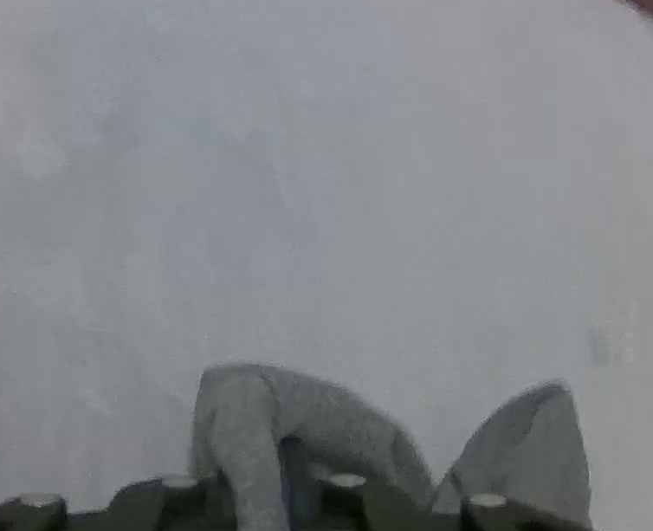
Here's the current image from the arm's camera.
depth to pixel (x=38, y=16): 311 millimetres.
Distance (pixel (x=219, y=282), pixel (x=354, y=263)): 62 millimetres.
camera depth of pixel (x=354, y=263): 280 millimetres.
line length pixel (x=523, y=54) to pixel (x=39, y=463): 442 millimetres.
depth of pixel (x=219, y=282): 249 millimetres.
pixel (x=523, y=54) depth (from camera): 472 millimetres.
